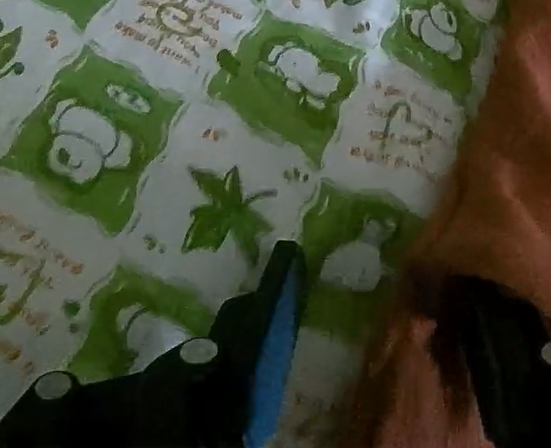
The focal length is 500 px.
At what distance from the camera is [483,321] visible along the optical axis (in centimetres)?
9.3

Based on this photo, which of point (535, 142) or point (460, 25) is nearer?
point (535, 142)

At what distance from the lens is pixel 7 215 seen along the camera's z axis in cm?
11.3

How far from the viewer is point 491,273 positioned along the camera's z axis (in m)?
0.106

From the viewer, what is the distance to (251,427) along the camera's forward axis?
0.250 feet

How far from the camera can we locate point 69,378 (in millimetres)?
83

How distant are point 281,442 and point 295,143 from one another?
0.267 feet

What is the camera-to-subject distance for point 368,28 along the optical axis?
164 millimetres

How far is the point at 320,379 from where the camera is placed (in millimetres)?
120

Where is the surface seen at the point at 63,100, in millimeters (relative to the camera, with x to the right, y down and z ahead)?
(-60, -31, 129)

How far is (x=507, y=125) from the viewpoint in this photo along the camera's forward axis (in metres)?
0.144

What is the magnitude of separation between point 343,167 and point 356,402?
66 millimetres

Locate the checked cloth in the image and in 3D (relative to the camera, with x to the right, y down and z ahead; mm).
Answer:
(62, 70), at (-63, -40, 131)

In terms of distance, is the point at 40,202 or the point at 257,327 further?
the point at 40,202

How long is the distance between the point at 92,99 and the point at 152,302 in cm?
5.8

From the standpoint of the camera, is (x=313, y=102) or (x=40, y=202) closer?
(x=40, y=202)

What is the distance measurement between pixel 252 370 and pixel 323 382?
4.1cm

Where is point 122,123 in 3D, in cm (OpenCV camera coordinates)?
(-4.3, -2.6, 13.1)
